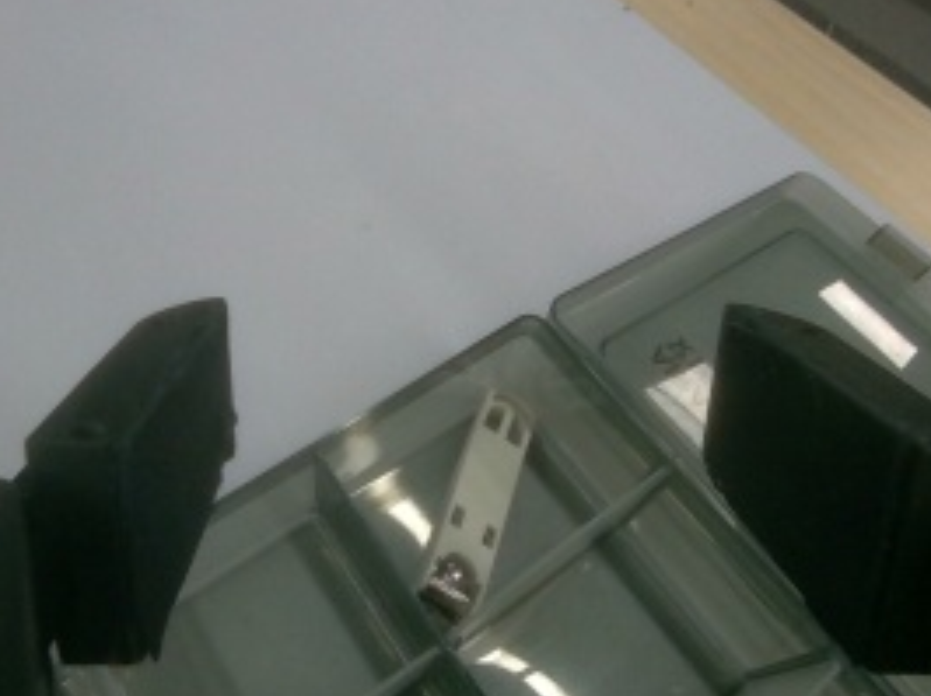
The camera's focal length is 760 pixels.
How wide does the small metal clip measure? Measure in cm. Best guess: 1.3 centimetres.
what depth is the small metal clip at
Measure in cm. About 17.9 centimetres from the camera.
